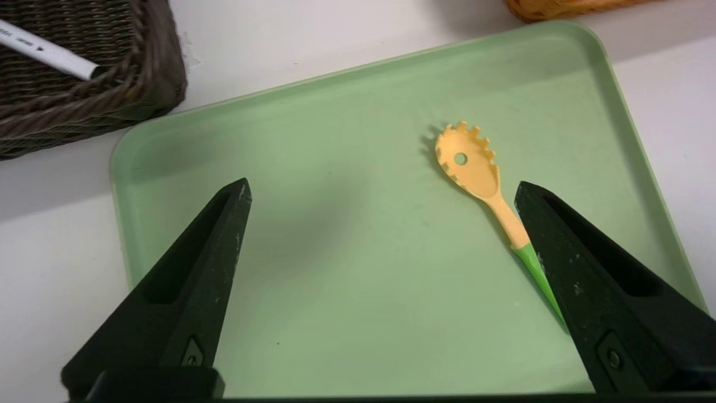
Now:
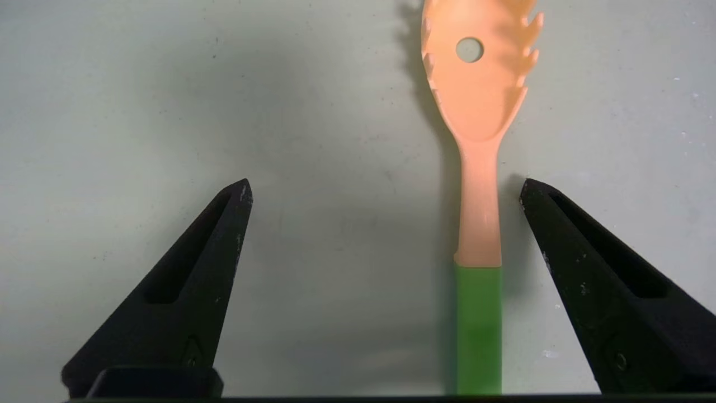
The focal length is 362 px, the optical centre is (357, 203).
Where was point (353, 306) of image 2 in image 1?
[416, 294]
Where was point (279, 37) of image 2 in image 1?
[362, 163]
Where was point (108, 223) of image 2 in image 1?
[280, 267]
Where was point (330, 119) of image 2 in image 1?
[393, 202]
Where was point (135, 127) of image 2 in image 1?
[290, 215]
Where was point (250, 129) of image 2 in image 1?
[352, 210]
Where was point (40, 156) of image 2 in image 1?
hidden
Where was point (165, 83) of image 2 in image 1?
[304, 190]
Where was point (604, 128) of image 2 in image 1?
hidden
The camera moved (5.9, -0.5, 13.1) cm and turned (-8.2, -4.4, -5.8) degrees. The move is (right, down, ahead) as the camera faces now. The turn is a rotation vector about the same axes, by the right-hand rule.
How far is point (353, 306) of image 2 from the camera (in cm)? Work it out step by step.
Match in image 1: (416, 294)
Lens distortion: small
With the camera's turn undone = (416, 294) rotated by (8.2, 4.4, 5.8) degrees = (436, 248)
Disparity in x = 436 - 353 = 83 px
Pixels from centre = 436 - 357 = 79 px
Depth = (focal length * move right - pixels from centre * move ahead) / disparity = (362 * 5.9 - 79 * 13.1) / 83 = (2135.8 - 1034.9) / 83 = 1100.9 / 83 = 13.3 cm
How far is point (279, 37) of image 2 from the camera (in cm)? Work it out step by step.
Match in image 1: (362, 163)
Lens distortion: small
With the camera's turn undone = (362, 163) rotated by (8.2, 4.4, 5.8) degrees = (397, 111)
Disparity in x = 397 - 279 = 118 px
Pixels from centre = 397 - 357 = 40 px
Depth = (focal length * move right - pixels from centre * move ahead) / disparity = (362 * 5.9 - 40 * 13.1) / 118 = (2135.8 - 524) / 118 = 1611.8 / 118 = 13.7 cm
